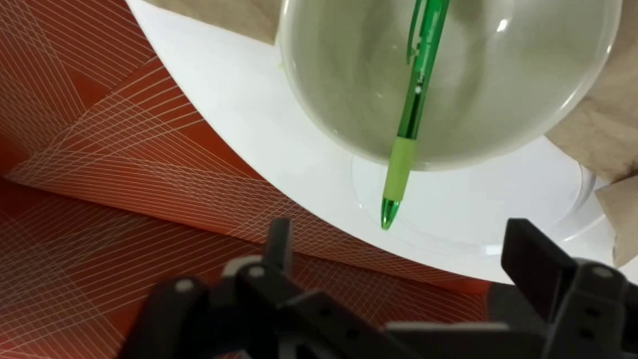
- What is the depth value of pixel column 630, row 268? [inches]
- Maybe 13.0 inches.
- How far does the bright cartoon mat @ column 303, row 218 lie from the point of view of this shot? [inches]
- I don't see the bright cartoon mat anywhere in the frame.
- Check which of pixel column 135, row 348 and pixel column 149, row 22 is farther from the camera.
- The more distant is pixel column 149, row 22.
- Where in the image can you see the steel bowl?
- I can't see the steel bowl here.
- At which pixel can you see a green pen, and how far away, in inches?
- column 420, row 92, 7.4 inches
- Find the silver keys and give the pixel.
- I can't spot any silver keys.
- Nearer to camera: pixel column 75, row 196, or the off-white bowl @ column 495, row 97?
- Closer: the off-white bowl @ column 495, row 97
